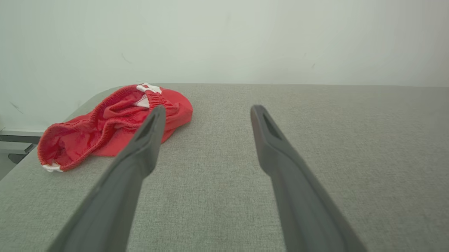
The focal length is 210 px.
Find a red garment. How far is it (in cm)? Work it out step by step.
Pixel: (95, 134)
Endpoints: (38, 145), (188, 101)
Span in the image = √((188 − 38)² + (145 − 101)²) = 156 px
Physical span ≈ 21.6 cm
Depth = focal length × physical span ÷ span in the image = 210 × 21.6 ÷ 156 = 29.1 cm
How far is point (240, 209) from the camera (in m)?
0.217
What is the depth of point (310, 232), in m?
0.057
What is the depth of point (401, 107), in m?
0.374
